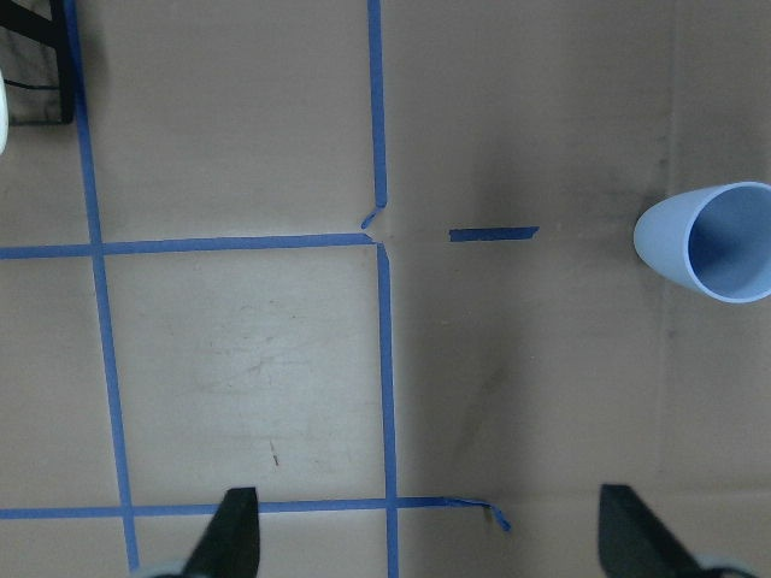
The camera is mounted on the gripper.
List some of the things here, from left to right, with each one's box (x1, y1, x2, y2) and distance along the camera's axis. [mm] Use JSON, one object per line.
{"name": "blue tape", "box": [0, 244, 93, 260], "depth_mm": 470}
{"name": "blue tape", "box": [0, 507, 123, 520], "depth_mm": 508}
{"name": "blue tape", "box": [104, 234, 373, 255], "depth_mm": 468}
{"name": "blue tape", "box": [134, 499, 387, 517], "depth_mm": 506}
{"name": "blue tape", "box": [361, 0, 388, 229], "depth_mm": 444}
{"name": "blue tape", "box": [398, 497, 512, 532], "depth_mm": 505}
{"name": "blue tape", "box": [449, 226, 540, 242], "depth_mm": 467}
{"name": "light blue cup", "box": [634, 182, 771, 303], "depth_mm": 448}

